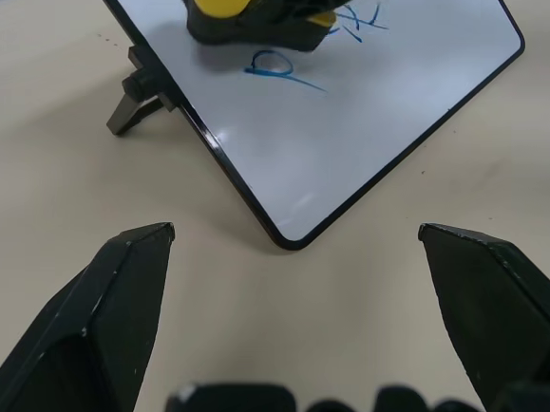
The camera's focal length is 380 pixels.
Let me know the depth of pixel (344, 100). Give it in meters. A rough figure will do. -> 0.22 m
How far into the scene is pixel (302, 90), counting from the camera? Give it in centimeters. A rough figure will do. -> 21 cm
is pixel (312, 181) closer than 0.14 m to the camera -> no
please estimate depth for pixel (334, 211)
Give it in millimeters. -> 204 mm
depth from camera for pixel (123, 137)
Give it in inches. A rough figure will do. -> 9 in
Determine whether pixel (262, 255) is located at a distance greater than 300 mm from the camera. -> no
